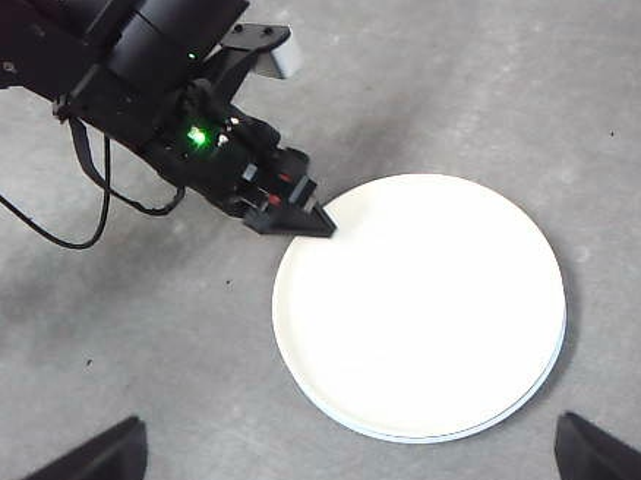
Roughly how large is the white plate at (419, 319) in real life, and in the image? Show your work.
Physical span ~ 20.7 cm
Edges: (272, 308), (564, 308)
Span in the image = 564 - 272 = 292 px
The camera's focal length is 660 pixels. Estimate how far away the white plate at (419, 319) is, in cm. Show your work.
Depth = focal length * physical span / span in the image = 660 * 20.7 / 292 = 46.8 cm
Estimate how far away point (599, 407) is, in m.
0.427
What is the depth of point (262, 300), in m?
0.514
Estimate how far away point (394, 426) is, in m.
0.431
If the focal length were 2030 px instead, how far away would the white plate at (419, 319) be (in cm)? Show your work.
Depth = focal length * physical span / span in the image = 2030 * 20.7 / 292 = 143.9 cm
